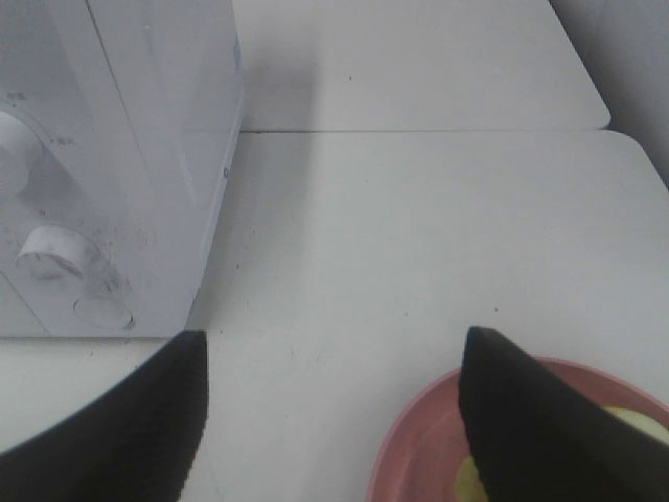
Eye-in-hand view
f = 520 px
How far must the end effector travel sideways and vertically to aim directly at the plate at (418,452) (inches)?
Answer:
2.1 to the right; 6.4 down
To center the gripper on the sandwich at (468,481), go left or right?
Answer:
right
How far forward, along the gripper's axis, is the plate at (418,452) from the tips of the jaws (inches)? Number only.
Answer:
5.6
Vertically, in the gripper's view, how far is the sandwich at (468,481) from the jaws' center line (inches)?
Answer:
6.5 down
How far is the sandwich at (468,481) in front of your fingers, counting only the direction they point (inches)? Number only.
Answer:
4.9
